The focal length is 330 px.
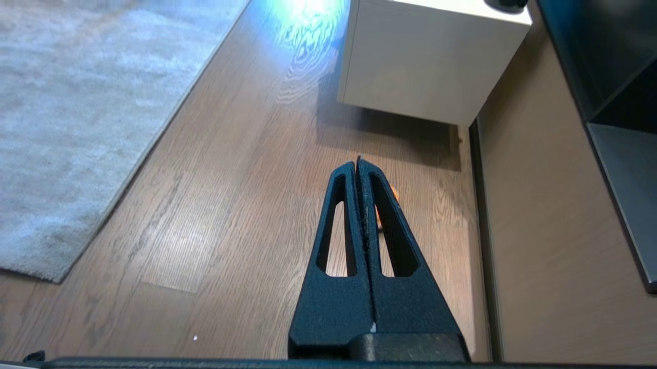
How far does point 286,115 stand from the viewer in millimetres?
1043

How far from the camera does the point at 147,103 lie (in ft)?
3.31

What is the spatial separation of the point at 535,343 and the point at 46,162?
118.3 centimetres

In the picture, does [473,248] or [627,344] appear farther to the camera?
[473,248]

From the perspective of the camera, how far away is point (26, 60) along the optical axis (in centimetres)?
106.5

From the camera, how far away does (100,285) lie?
698 mm

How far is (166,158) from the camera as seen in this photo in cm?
90.6

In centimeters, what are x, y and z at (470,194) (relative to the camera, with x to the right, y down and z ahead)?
(41.2, 3.3, 93.5)

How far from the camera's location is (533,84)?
738mm

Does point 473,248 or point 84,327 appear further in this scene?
point 473,248

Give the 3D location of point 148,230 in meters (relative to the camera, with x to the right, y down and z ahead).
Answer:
(-0.427, 0.115, 0.780)

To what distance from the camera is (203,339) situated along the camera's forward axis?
65.7 centimetres

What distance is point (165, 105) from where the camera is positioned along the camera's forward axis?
1.01 meters

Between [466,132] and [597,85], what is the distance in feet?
1.76

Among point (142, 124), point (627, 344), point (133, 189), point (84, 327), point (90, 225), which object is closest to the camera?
point (627, 344)

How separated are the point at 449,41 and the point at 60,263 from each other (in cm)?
98.9

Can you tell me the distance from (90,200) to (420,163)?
0.89 metres

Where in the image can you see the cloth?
[393,193]
